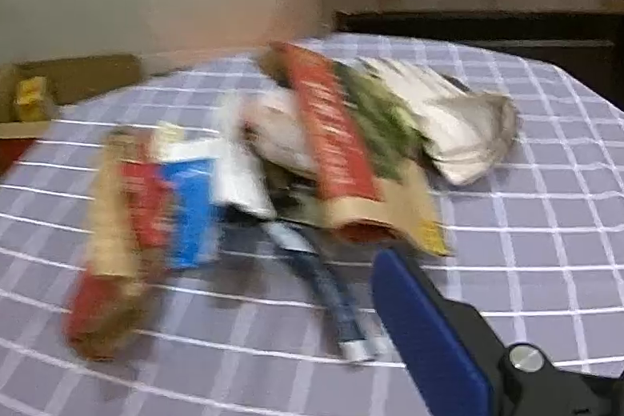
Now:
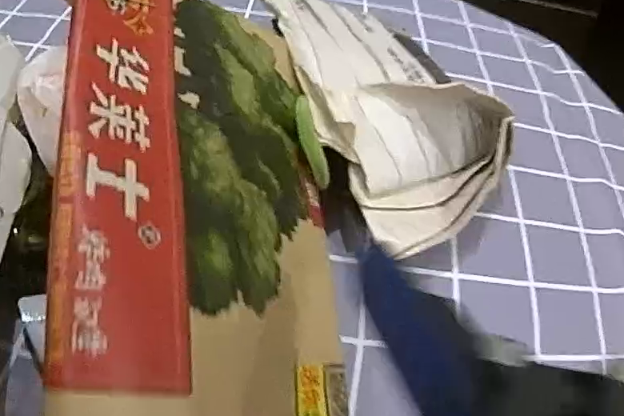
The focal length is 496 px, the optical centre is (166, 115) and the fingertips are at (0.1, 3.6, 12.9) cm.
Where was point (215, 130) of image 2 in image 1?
[364, 118]
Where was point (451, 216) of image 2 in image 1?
[487, 162]
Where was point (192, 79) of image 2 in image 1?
[349, 97]
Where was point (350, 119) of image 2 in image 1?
[423, 116]
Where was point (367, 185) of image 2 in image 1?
[436, 149]
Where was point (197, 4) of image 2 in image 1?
[339, 64]
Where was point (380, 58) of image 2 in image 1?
[434, 87]
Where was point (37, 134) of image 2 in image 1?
[273, 133]
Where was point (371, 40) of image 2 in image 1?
[428, 78]
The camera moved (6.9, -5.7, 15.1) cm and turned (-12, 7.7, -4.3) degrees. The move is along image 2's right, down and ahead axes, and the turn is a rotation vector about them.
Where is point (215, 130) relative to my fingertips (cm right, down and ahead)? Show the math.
In image 1: (364, 118)
Lens distortion: small
Without the rotation = (364, 118) rotated by (12, -7.7, 4.3) degrees = (296, 27)
Shift in y = 27 - 130 = -103 px
Pixels from centre = 27 - 115 = -88 px
Depth = (focal length · move down - pixels from centre · move ahead) / shift = (496 · (-5.7) - (-88) · 15.1) / (-103) = (-2827.2 - (-1328.8)) / (-103) = -1498.4 / (-103) = 14.5 cm
Right of the camera = (x - centre x) · depth / focal length = (215 - 166) · 14.5 / 496 = 1.4 cm
Down from the camera = (y - centre y) · depth / focal length = (130 - 115) · 14.5 / 496 = 0.4 cm
From the fingertips = (right, down, depth) - fingertips = (1.4, 0.4, 14.5) - (0.1, 3.6, 12.9) = (1.3, -3.2, 1.6) cm
Between the fingers? no
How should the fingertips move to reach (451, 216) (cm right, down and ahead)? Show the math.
In image 1: (487, 162)
Lens distortion: large, but it has little effect on this depth
Without the rotation = (487, 162) rotated by (12, -7.7, 4.3) degrees = (399, 78)
Shift in y = 78 - 216 = -138 px
Pixels from centre = 78 - 115 = -37 px
Depth = (focal length · move down - pixels from centre · move ahead) / shift = (496 · (-5.7) - (-37) · 15.1) / (-138) = (-2827.2 - (-558.7)) / (-138) = -2268.5 / (-138) = 16.4 cm
Right of the camera ≈ 10.9 cm
Down from the camera ≈ 3.9 cm
From the fingertips = (right, down, depth) - fingertips = (10.9, 3.9, 16.4) - (0.1, 3.6, 12.9) = (10.8, 0.3, 3.5) cm
Between the fingers? no
